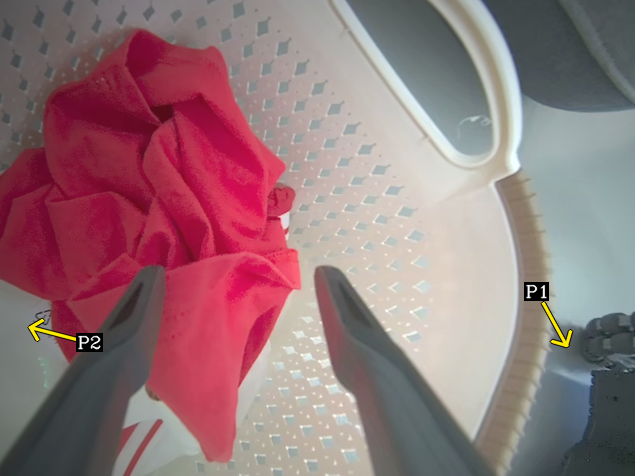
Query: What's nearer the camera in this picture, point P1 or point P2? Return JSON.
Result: {"estimate": "point P2"}
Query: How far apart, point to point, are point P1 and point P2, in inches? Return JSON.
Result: {"estimate_in": 18.7}
